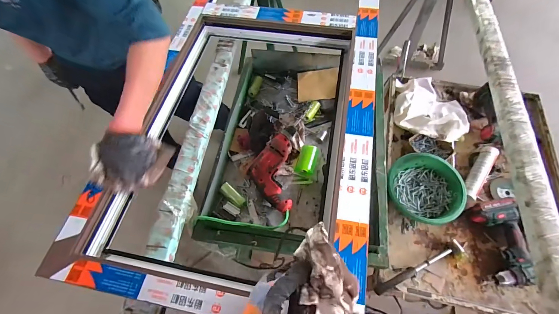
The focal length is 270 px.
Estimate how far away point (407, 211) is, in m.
0.83
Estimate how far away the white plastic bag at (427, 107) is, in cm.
102.5
